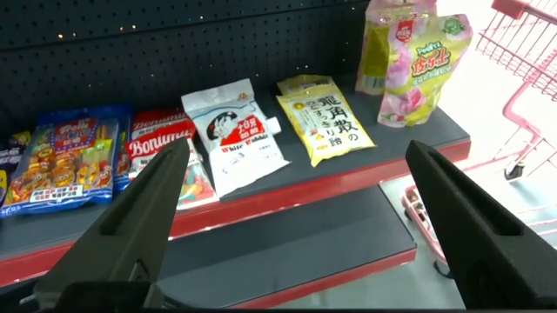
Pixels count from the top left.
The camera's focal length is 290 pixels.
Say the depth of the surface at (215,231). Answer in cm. 86.8 cm
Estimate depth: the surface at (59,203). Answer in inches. 17.2 in
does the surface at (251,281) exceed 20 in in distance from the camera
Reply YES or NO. YES
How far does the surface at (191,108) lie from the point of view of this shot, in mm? 543 mm
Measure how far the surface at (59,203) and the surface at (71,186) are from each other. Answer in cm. 2.9 cm
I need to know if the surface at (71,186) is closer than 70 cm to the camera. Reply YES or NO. YES
